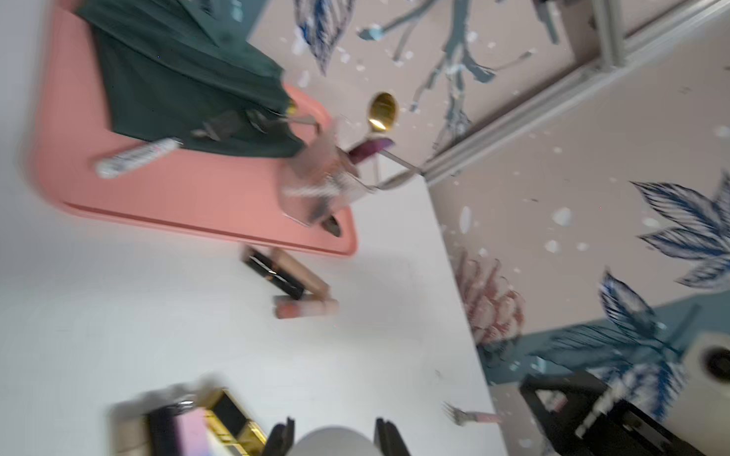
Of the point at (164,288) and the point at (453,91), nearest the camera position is the point at (164,288).
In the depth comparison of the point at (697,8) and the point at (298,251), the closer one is the point at (298,251).
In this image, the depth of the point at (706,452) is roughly 23.2cm.
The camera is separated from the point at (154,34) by 35.3cm.
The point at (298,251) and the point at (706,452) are 38.1cm apart.
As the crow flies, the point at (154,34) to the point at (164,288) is 26.2cm.
